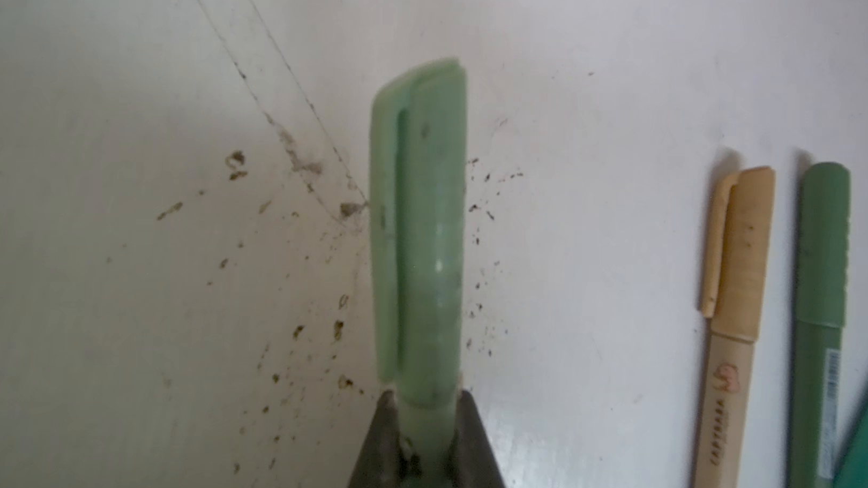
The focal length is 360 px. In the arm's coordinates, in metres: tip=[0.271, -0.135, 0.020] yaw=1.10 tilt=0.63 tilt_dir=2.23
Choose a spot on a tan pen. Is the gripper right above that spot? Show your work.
Tan pen: pixel (743, 196)
Where the gripper would land: (418, 398)
Gap right in the image ≈ 0.114 m
Gap up in the image ≈ 0.056 m
Image right, in the arm's axes = (cos(yaw), sin(yaw)) = (cos(1.10), sin(1.10)) = (0.454, 0.891)
Image up, in the arm's axes = (-sin(yaw), cos(yaw)) = (-0.891, 0.454)
Move = gap right × image right + gap up × image up = 0.114 × (0.454, 0.891) + 0.056 × (-0.891, 0.454) = (0.002, 0.127) m
New position = tip + move = (0.271, -0.135) + (0.002, 0.127) = (0.273, -0.008) m
Distance to move = √(0.002² + 0.127²) = 0.127 m
Lined up (within 0.02 m)? 0.127 ≥ 0.02, so no
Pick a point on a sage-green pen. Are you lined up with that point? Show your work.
Sage-green pen: pixel (822, 254)
Where the gripper would land: (418, 398)
Gap right in the image ≈ 0.154 m
Gap up in the image ≈ 0.037 m
Image right, in the arm's axes = (cos(yaw), sin(yaw)) = (cos(1.10), sin(1.10)) = (0.454, 0.891)
Image up, in the arm's axes = (-sin(yaw), cos(yaw)) = (-0.891, 0.454)
Move = gap right × image right + gap up × image up = 0.154 × (0.454, 0.891) + 0.037 × (-0.891, 0.454) = (0.037, 0.154) m
New position = tip + move = (0.271, -0.135) + (0.037, 0.154) = (0.308, 0.019) m
Distance to move = √(0.037² + 0.154²) = 0.158 m
Lined up (within 0.02 m)? 0.158 ≥ 0.02, so no
